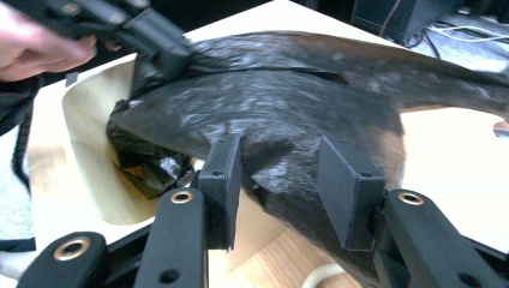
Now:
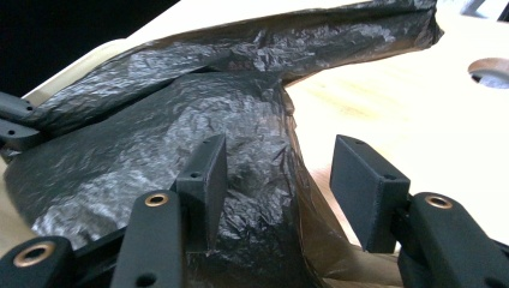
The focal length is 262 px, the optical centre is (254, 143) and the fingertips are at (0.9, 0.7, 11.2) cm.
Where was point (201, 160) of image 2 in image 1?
[344, 119]
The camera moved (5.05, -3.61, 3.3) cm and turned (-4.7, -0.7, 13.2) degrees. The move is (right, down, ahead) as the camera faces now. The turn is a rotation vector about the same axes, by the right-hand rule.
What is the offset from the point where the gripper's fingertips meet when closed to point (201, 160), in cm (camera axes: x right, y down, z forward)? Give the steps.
In image 1: (344, 119)
Lens distortion: small
Corrected for the turn = (344, 119) rotated by (4.7, 0.7, -13.2) degrees = (338, 76)
Disparity in x = 338 - 201 = 137 px
Pixels from centre = 338 - 254 = 84 px
Depth = (focal length * move right - pixels from centre * move ahead) / disparity = (262 * 5.05 - 84 * 3.3) / 137 = (1323.1 - 277.2) / 137 = 1045.9 / 137 = 7.6 cm
Right of the camera = (x - centre x) * depth / focal length = (201 - 254) * 7.6 / 262 = -1.5 cm
Down from the camera = (y - centre y) * depth / focal length = (160 - 143) * 7.6 / 262 = 0.5 cm
From the fingertips = (right, down, depth) - fingertips = (-1.5, 0.5, 7.6) - (0.9, 0.7, 11.2) = (-2.4, -0.2, -3.6) cm
Between the fingers? maybe
